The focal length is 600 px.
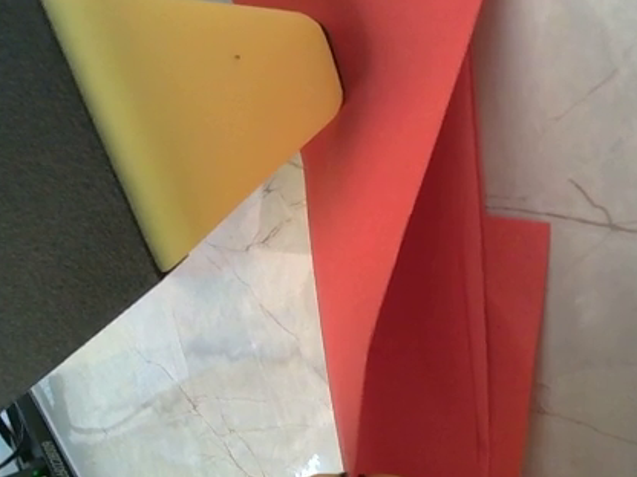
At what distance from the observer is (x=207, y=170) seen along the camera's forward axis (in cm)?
7.5

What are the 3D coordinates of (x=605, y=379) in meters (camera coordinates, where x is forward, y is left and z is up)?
(0.076, -0.038, -0.019)

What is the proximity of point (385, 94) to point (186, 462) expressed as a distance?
16.1 cm

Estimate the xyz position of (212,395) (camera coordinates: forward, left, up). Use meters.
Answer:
(0.178, 0.032, -0.047)

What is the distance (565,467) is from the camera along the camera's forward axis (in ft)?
0.274

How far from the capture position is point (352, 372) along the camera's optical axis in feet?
0.357

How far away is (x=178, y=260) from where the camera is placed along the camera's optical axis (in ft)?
0.250

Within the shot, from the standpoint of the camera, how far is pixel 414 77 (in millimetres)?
88

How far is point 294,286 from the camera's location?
0.132 m

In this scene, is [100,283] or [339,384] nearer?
[100,283]

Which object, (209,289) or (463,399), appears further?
(209,289)

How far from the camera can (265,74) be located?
0.265 ft

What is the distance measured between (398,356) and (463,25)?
0.170 ft

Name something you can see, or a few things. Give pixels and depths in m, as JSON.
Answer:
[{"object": "sheet", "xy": [420, 138], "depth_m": 0.089}]

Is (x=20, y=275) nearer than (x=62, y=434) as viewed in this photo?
Yes

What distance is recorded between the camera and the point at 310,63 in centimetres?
8.7

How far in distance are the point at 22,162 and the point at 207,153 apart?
21mm

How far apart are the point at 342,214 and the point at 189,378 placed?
0.350 ft
